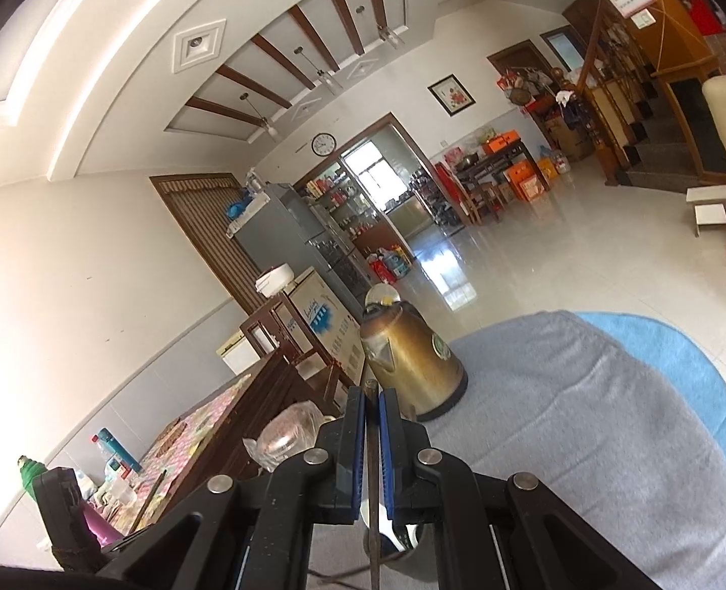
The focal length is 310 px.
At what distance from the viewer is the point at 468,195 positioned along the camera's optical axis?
3.97m

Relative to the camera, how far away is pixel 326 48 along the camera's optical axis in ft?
8.36

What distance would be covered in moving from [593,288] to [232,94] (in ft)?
11.16

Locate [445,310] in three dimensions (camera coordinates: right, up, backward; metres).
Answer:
(0.669, -0.120, -2.467)

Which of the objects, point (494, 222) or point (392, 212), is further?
point (392, 212)

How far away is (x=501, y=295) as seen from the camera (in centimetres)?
204.1

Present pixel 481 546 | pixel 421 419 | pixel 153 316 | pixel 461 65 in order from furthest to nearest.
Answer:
1. pixel 461 65
2. pixel 153 316
3. pixel 421 419
4. pixel 481 546

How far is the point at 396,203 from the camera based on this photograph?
4.66 metres

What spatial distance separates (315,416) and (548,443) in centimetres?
41.8

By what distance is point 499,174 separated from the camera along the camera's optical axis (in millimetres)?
3732

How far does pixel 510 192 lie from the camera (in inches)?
148.11

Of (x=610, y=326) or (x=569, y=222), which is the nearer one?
(x=610, y=326)

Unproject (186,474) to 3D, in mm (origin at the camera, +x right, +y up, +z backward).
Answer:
(-382, -375, -502)

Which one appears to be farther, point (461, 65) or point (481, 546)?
point (461, 65)

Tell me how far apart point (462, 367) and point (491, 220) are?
368.9 cm

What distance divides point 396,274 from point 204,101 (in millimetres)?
3185

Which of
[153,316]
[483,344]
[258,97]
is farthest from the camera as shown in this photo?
[258,97]

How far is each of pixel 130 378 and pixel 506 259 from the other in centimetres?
290.0

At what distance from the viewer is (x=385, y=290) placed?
269.0cm

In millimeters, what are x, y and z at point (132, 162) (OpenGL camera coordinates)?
(-2054, 1219, -2019)

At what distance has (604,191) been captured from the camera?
216.2 centimetres

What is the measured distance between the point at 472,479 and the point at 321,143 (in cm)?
480.3

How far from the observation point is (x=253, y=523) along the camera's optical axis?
0.204 ft
